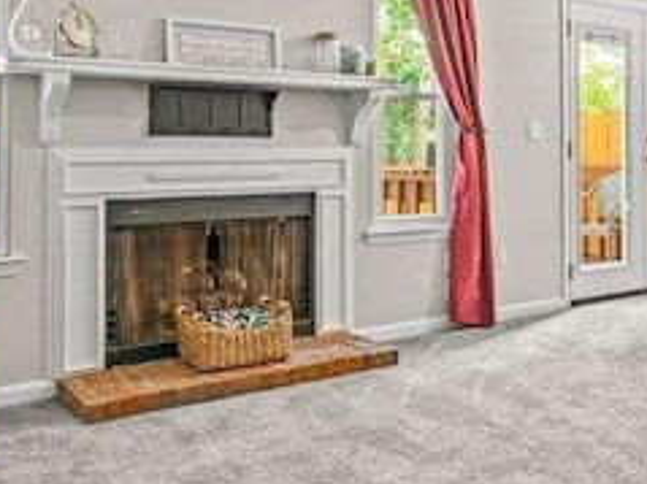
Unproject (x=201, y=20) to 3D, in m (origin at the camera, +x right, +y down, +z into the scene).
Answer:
(-0.53, -1.01, 4.04)

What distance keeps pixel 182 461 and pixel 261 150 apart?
167cm

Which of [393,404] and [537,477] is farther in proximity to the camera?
[393,404]

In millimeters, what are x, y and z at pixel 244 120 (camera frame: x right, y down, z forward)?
(-345, -573, 4158)

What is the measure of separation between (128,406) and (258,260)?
41.1 inches

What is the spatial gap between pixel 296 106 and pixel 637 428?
2.24 m

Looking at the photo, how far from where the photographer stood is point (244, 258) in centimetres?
428

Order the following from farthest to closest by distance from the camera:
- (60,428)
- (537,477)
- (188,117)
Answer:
(188,117), (60,428), (537,477)

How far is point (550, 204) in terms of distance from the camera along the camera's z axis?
5.24 m

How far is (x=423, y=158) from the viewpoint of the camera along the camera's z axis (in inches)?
190

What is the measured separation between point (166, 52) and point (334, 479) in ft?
6.92

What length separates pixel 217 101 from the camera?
4.10 m

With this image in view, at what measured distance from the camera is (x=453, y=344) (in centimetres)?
444

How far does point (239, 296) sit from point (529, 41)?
2.34 metres

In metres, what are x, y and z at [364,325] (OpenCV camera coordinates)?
(0.23, 0.43, 4.61)

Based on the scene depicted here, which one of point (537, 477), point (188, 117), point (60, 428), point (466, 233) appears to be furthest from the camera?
point (466, 233)

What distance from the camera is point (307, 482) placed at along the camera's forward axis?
2721 mm

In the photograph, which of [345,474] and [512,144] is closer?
[345,474]

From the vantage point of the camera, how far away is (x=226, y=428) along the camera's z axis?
330 cm

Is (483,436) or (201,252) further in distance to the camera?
(201,252)

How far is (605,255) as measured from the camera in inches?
220

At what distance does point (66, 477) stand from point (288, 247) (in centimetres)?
174

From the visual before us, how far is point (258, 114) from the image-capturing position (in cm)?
419
